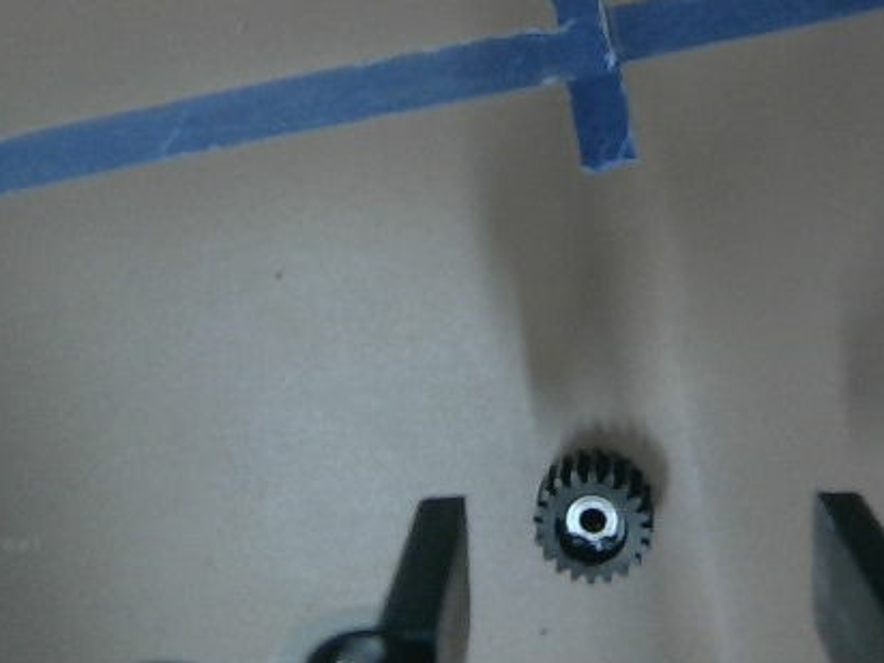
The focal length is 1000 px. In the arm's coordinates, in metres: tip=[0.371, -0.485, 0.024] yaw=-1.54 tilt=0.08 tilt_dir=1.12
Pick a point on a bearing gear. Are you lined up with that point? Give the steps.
Bearing gear: at (591, 522)
Going straight down, the gripper lands at: (638, 499)
Offset right in the picture ≈ -0.009 m
Offset up in the picture ≈ -0.006 m
Picture right, in the arm's axes = (cos(yaw), sin(yaw)) = (cos(-1.54), sin(-1.54)) = (0.031, -1.000)
Picture up, in the arm's axes = (-sin(yaw), cos(yaw)) = (1.000, 0.031)
Move = offset right × picture right + offset up × picture up = -0.009 × (0.031, -1.000) + (-0.006) × (1.000, 0.031) = (-0.006, 0.009) m
Target = tip + move = (0.371, -0.485) + (-0.006, 0.009) = (0.365, -0.476) m
Length of the move = √((-0.006)² + 0.009²) = 0.011 m
Lined up (within 0.02 m)? 0.011 < 0.02, so yes
